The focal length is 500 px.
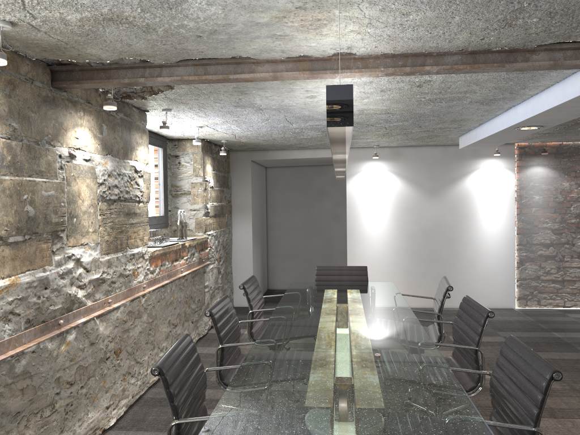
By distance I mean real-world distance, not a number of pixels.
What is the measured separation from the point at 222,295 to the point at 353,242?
187 cm

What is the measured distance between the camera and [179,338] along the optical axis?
7.23 ft

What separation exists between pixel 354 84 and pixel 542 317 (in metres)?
4.06

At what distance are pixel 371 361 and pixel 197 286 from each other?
327 centimetres

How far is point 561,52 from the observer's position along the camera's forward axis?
2416 millimetres

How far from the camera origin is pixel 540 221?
570 cm

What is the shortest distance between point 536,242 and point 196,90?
4.49 m

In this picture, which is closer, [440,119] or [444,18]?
[444,18]

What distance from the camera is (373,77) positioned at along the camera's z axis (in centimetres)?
294

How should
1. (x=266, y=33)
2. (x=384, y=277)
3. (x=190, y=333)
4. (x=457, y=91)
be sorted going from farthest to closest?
(x=384, y=277) > (x=190, y=333) > (x=457, y=91) > (x=266, y=33)

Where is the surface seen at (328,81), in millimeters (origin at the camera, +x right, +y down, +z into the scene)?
(229, -816, 3010)

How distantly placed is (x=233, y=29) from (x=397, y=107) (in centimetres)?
211

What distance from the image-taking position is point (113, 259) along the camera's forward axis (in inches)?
130

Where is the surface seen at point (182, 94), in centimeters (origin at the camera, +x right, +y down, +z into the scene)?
(-71, -81, 332)

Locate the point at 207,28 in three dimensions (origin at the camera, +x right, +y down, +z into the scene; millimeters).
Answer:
(-341, -778, 2064)

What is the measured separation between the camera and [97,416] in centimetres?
301

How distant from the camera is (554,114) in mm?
3478

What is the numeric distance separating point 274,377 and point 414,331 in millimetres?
1030

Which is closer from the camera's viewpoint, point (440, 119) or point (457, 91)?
point (457, 91)

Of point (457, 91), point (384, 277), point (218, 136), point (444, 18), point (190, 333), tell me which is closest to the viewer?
point (444, 18)

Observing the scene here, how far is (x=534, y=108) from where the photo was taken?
351cm

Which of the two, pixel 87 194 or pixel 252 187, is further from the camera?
pixel 252 187

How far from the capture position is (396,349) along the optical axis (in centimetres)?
243
